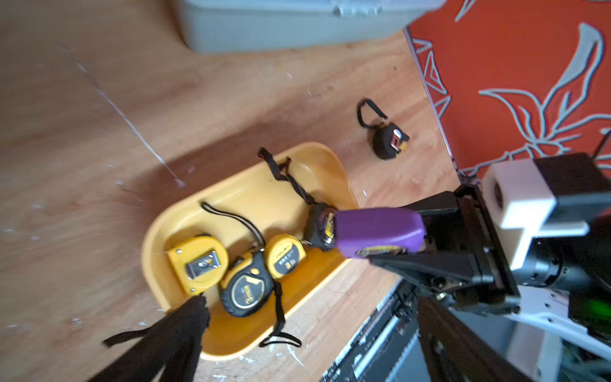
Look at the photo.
Looking at this photo, what's the depth of the point at <210, 176> (cm)?
Answer:
27.9 cm.
Give the depth of the point at <74, 294> relative to the camera. Use cm.
Answer:
21.4 cm.
I'm trying to tell which is farther from the camera, the point at <192, 96> or the point at <423, 131>.
Answer:
The point at <423, 131>.
So how far is the point at <74, 294> from the point at <270, 350> (cm)?
Answer:
23.7 cm.
Next, the distance between the point at <228, 43> and the point at <210, 176>. Use cm.
Answer:
15.9 cm.
